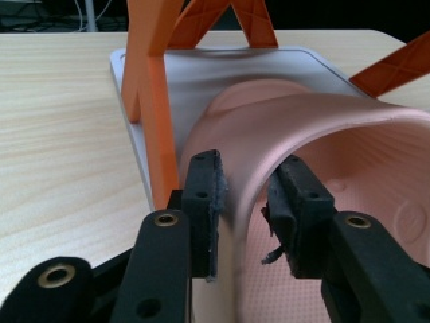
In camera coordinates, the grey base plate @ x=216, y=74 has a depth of 28.2 cm.
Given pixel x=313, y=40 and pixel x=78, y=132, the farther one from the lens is pixel x=313, y=40.
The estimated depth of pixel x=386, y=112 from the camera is 10.6 cm.
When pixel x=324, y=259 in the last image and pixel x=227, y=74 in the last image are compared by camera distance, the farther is pixel x=227, y=74 in the last image.
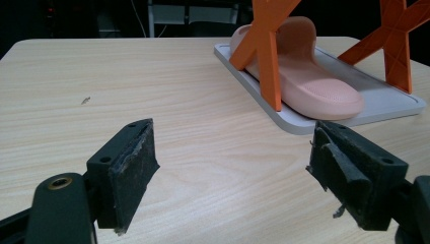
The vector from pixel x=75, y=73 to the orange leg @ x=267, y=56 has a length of 25.8 cm.
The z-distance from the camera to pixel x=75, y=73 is 30.2 cm.
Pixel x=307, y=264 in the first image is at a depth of 7.8 cm.
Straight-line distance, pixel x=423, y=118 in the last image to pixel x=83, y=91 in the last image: 45.6 cm.
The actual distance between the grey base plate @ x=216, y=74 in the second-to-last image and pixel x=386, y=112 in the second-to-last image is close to 19.7 cm.
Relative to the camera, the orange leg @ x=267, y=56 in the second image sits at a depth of 25.9 cm.
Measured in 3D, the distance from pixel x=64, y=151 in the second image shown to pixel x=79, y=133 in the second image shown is 2.3 cm.
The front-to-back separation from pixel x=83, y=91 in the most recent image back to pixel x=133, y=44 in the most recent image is 14.3 cm.
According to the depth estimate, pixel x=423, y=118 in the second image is 30.5 cm from the camera.
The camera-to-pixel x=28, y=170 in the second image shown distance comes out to 17.3 cm.
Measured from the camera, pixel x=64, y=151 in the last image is 19.2 cm away.
